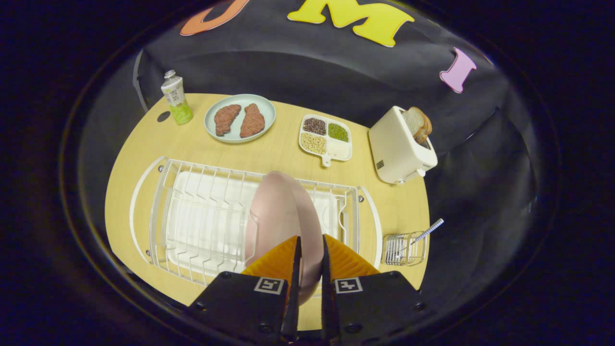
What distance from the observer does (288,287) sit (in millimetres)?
64

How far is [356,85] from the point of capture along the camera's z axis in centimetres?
43.8

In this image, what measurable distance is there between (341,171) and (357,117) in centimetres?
33.1

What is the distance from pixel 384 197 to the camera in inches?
17.01

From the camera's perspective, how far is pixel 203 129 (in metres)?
0.35

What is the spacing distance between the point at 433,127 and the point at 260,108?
783 millimetres

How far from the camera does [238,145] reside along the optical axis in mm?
357

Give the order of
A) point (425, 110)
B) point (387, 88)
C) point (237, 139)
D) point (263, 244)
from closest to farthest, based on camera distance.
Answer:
1. point (263, 244)
2. point (237, 139)
3. point (387, 88)
4. point (425, 110)

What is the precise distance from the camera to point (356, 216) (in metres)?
0.29

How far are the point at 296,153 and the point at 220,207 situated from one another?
0.24 meters

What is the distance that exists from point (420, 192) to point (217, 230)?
0.68 m

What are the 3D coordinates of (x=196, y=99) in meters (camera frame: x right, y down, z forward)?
(-0.443, -0.344, 0.388)

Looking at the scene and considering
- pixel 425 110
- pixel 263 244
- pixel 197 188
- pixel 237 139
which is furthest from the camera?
pixel 425 110

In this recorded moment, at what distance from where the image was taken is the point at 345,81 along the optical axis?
425mm

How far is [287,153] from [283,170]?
61 millimetres

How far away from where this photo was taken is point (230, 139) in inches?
13.14

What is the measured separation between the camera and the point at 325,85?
0.45 m

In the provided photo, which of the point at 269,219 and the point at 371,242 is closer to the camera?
the point at 269,219

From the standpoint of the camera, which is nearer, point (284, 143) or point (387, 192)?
point (284, 143)

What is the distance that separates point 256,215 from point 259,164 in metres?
0.15

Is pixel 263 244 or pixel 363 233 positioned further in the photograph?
pixel 363 233

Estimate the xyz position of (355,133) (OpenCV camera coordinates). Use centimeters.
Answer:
(15.6, -17.8, 52.2)

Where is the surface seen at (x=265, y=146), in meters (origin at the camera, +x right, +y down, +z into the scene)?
(-0.119, -0.091, 0.382)
